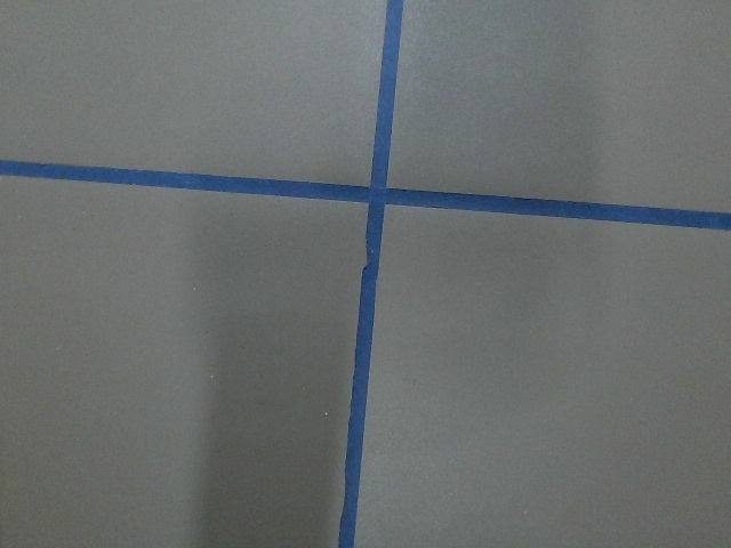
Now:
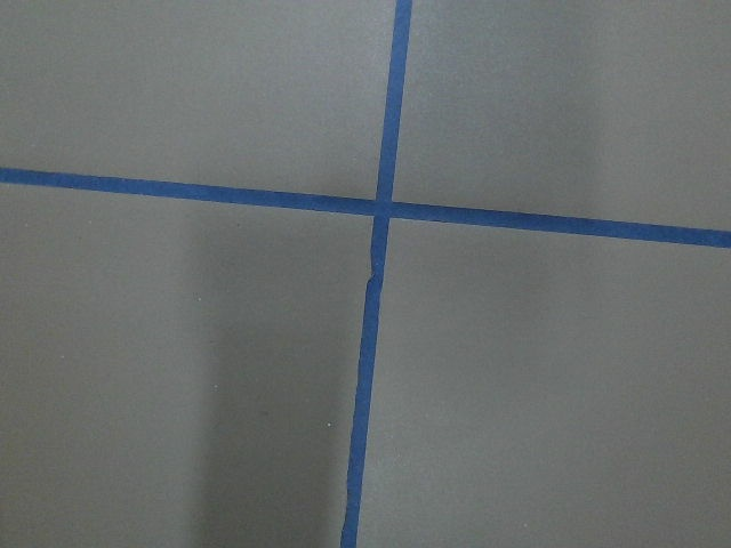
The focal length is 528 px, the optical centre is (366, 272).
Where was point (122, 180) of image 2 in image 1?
[115, 171]
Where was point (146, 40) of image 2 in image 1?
[137, 29]
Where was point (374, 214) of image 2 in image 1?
[368, 200]
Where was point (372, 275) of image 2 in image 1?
[368, 263]
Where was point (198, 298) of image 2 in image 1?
[193, 288]
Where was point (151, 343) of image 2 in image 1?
[147, 334]
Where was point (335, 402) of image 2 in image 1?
[332, 391]
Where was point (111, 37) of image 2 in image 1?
[102, 26]
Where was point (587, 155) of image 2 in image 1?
[584, 138]
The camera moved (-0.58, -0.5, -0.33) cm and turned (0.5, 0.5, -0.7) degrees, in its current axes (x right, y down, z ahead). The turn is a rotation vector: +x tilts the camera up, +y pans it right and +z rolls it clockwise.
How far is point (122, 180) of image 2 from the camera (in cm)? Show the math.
Same point in image 1: (115, 171)
Lens distortion: small
With the camera's turn undone = (115, 171) rotated by (-0.5, -0.5, 0.7) degrees = (111, 172)
Shift in x = 111 - 122 = -11 px
Pixels from centre = 111 - 366 = -255 px
Depth = (focal length * move right - pixels from centre * move ahead) / shift = (528 * (-0.58) - (-255) * (-0.33)) / (-11) = (-306.24 - 84.15) / (-11) = -390.39 / (-11) = 35.5 cm
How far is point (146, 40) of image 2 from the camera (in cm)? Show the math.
Same point in image 1: (137, 29)
Lens distortion: small
With the camera's turn undone = (137, 29) rotated by (-0.5, -0.5, 0.7) degrees = (135, 31)
Shift in x = 135 - 146 = -11 px
Pixels from centre = 135 - 366 = -231 px
Depth = (focal length * move right - pixels from centre * move ahead) / shift = (528 * (-0.58) - (-231) * (-0.33)) / (-11) = (-306.24 - 76.23) / (-11) = -382.47 / (-11) = 34.8 cm
